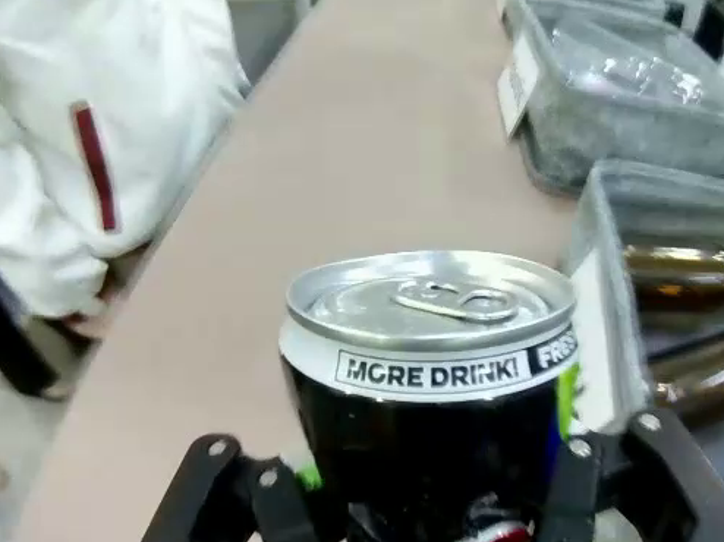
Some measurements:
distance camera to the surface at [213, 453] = 11.2 centimeters
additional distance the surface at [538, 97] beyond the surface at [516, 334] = 34.4 centimeters
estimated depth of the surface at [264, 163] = 48.3 centimeters
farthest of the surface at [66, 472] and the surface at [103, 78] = the surface at [103, 78]
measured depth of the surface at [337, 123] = 52.9 centimeters
